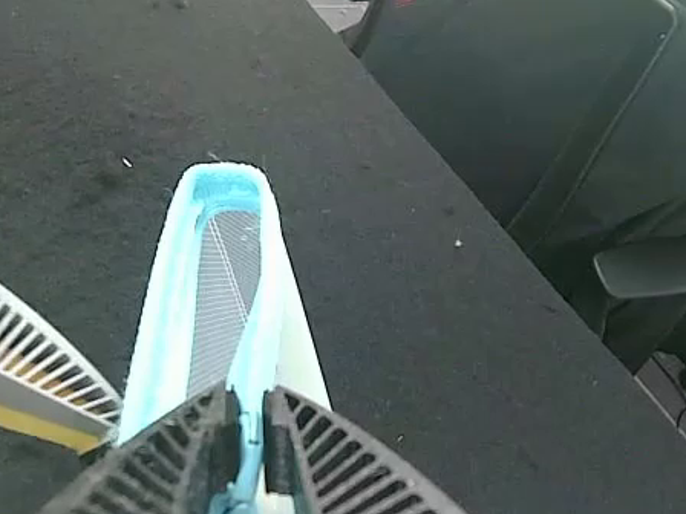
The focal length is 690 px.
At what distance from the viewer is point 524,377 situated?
448 millimetres

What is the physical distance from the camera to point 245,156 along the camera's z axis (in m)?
0.47

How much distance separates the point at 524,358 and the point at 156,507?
15.58 inches

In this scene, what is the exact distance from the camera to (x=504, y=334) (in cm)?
46.5

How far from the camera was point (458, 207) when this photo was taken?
1.727 feet

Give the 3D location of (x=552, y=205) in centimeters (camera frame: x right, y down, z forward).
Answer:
(20.6, -5.0, 70.5)

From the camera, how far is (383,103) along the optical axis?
1.876 feet

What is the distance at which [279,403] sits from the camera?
0.12 m

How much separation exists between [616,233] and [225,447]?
2.421ft

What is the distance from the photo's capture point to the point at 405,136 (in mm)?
555

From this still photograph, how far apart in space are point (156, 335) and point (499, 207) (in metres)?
0.64

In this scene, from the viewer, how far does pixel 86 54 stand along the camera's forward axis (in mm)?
478

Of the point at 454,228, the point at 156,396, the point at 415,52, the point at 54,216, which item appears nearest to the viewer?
the point at 156,396

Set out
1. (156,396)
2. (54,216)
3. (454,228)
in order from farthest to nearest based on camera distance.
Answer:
(454,228), (54,216), (156,396)

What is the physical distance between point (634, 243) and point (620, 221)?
0.06 metres

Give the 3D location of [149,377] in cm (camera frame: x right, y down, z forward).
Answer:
(-4.2, 2.6, 14.8)

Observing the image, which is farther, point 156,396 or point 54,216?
point 54,216

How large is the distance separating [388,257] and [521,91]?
29.4cm

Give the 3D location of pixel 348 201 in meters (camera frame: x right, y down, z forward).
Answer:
(0.004, -0.039, 0.487)

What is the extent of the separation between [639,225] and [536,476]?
453 mm

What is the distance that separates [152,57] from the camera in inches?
19.77

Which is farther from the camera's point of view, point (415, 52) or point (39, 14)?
point (415, 52)
